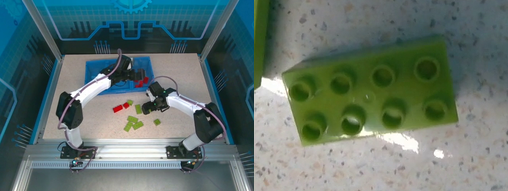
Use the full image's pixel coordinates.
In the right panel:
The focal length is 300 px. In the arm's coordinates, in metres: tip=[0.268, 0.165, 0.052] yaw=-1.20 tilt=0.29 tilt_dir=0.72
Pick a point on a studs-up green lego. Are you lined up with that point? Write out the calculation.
Studs-up green lego: pixel (370, 90)
Going straight down, the gripper lands at: (396, 136)
Offset right in the image ≈ -0.009 m
Offset up in the image ≈ 0.018 m
Image right, in the arm's axes = (cos(yaw), sin(yaw)) = (cos(-1.20), sin(-1.20)) = (0.362, -0.932)
Image up, in the arm's axes = (-sin(yaw), cos(yaw)) = (0.932, 0.362)
Move = offset right × image right + offset up × image up = -0.009 × (0.362, -0.932) + 0.018 × (0.932, 0.362) = (0.014, 0.015) m
Target = tip + move = (0.268, 0.165) + (0.014, 0.015) = (0.282, 0.180) m
Length of the move = √(0.014² + 0.015²) = 0.021 m
Lined up (within 0.02 m)? 0.021 ≥ 0.02, so no
